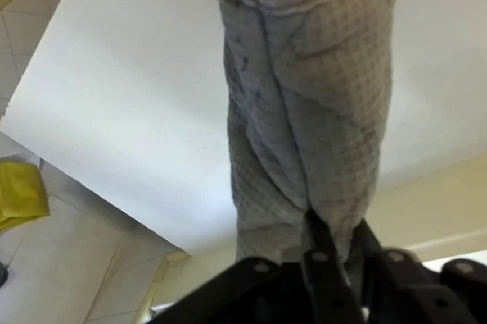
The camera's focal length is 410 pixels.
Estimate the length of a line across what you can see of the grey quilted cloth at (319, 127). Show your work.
True span ~ 6.1 cm
Opposite edges: (228, 127), (384, 127)
Span in the image = 384 - 228 = 156 px
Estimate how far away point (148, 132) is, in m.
0.452
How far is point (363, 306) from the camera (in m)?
0.134
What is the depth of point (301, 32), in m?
0.125
